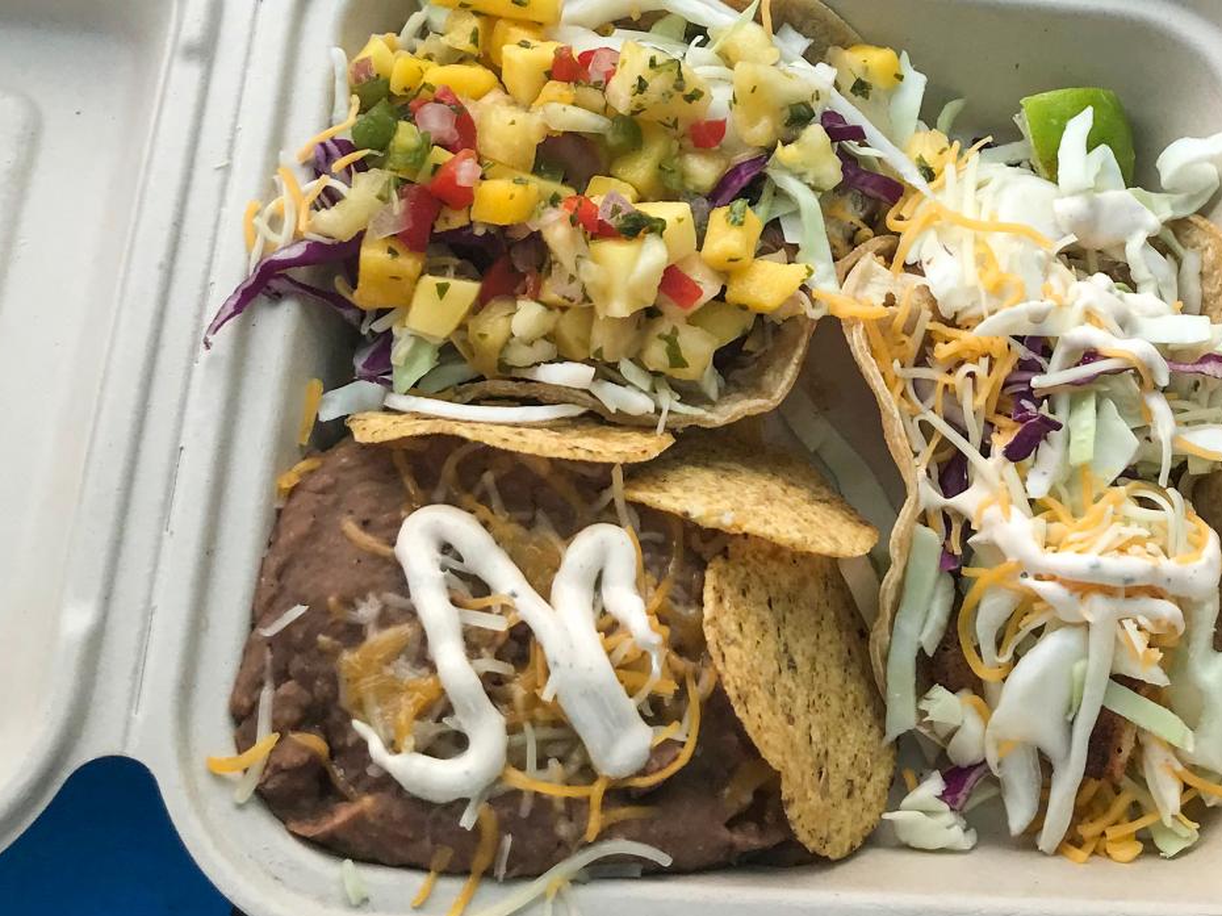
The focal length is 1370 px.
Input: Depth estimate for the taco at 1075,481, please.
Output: It's 25.7 centimetres away.
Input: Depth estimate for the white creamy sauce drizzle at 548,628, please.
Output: It's 22.5 centimetres away.
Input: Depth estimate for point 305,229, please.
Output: It's 23.7 centimetres away.
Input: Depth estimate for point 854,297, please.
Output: It's 25.8 centimetres away.
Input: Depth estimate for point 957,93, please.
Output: It's 29.9 centimetres away.
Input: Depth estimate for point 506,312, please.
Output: It's 24.3 centimetres away.
